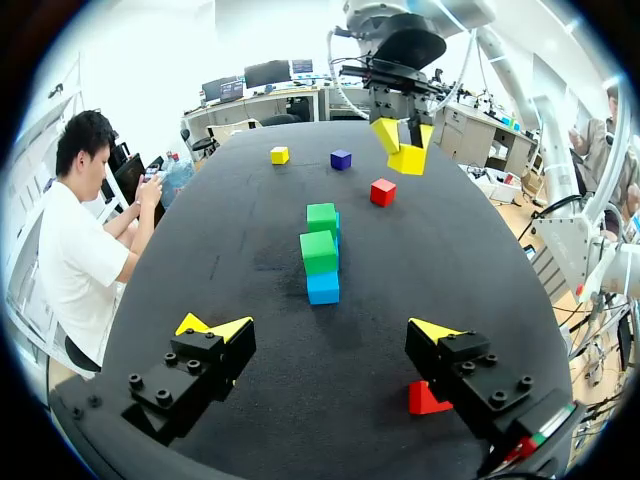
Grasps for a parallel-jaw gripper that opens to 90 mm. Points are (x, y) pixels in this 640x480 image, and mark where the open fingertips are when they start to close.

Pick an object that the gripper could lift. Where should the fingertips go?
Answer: [[369, 187], [396, 207]]

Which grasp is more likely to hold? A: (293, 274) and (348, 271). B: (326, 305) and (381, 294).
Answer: A

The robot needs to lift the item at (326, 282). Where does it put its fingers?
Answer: [[295, 274], [346, 267]]

